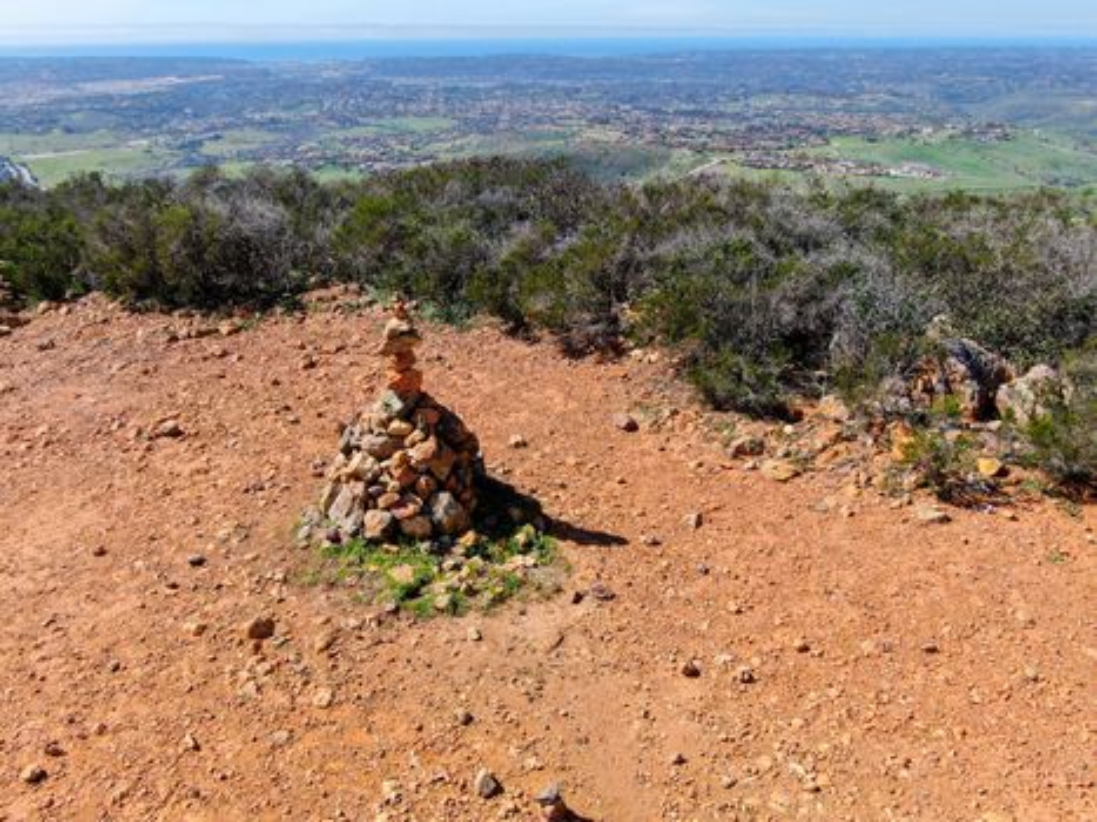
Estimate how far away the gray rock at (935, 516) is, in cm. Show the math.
Opposite edges: (914, 515), (950, 515)
Actual size ≈ 28.4 cm
Size in pixels = 950 - 914 = 36 px
Focal length ≈ 840 px
Depth = focal length × actual size / size in pixels = 840 × 28.4 / 36 = 662.7 cm
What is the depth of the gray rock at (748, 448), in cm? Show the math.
Opposite edges: (727, 448), (765, 444)
Actual size ≈ 35.4 cm
Size in pixels = √((765 - 727)² + (448 - 444)²) = 38 px
Depth = focal length × actual size / size in pixels = 840 × 35.4 / 38 = 782.5 cm
